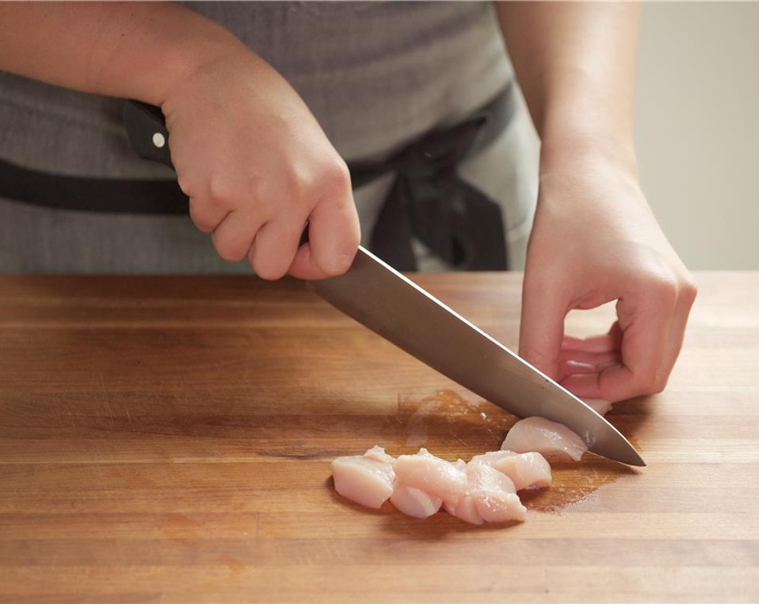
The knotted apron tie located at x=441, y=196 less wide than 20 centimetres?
Yep.
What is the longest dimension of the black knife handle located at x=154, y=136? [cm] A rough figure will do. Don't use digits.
Twelve centimetres.
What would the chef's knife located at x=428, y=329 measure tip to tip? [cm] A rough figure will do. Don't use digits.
Thirty-two centimetres.
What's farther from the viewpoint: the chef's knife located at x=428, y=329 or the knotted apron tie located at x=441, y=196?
The knotted apron tie.
